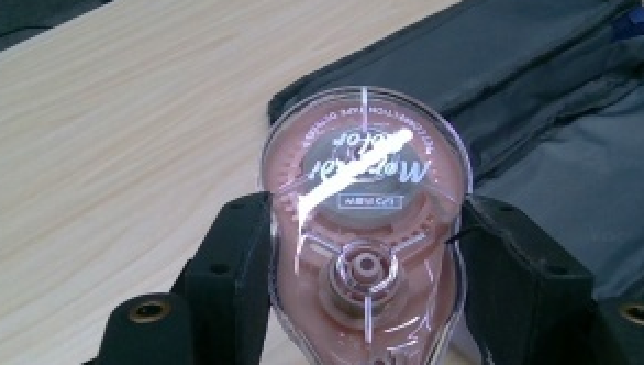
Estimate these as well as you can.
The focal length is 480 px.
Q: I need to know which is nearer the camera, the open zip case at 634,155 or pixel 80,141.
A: the open zip case at 634,155
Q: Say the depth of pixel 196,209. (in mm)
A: 273 millimetres
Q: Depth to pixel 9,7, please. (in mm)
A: 1536 millimetres
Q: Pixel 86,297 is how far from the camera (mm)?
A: 247 millimetres
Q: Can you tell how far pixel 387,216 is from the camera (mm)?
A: 101 millimetres
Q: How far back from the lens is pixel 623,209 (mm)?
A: 236 millimetres
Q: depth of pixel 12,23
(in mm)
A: 1489 millimetres
